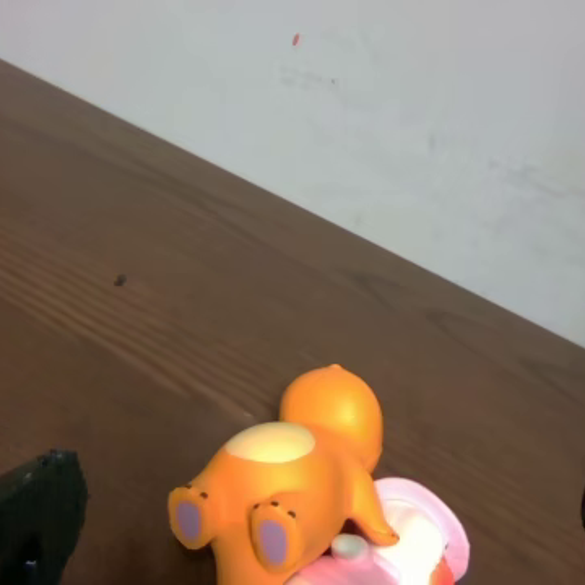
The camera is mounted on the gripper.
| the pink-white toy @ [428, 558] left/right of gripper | Right. |
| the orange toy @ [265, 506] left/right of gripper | Left. |
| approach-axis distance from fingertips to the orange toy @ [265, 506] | 0.076 metres. |
